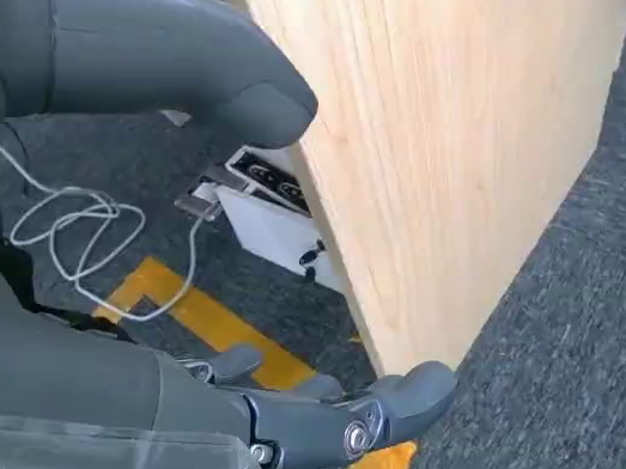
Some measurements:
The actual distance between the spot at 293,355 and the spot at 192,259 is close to 26 cm.
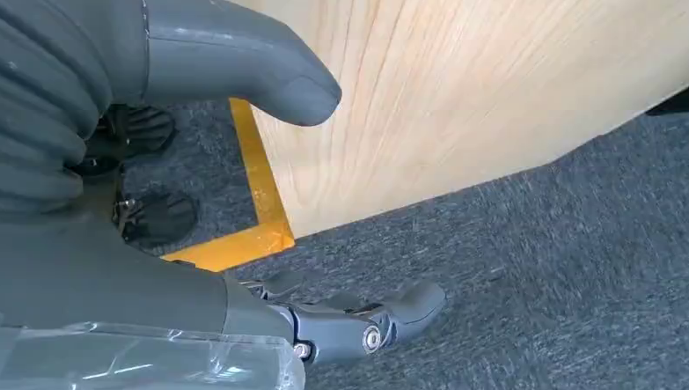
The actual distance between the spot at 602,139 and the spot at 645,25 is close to 56 cm.
